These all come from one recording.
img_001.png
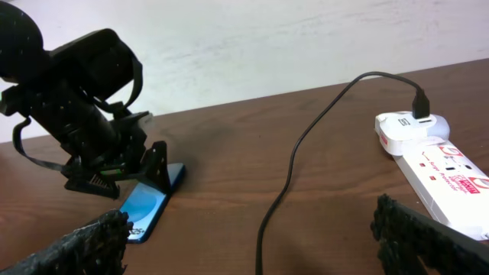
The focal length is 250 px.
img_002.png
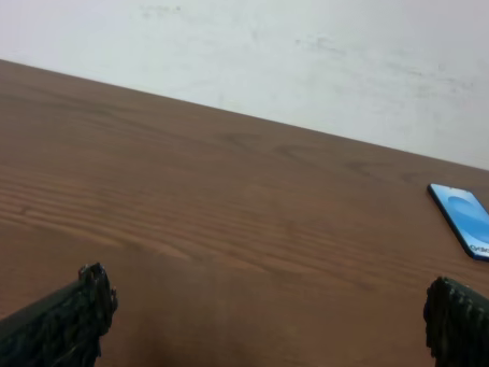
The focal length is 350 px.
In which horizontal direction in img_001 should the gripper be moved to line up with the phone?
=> Left.
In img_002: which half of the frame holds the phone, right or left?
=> Right.
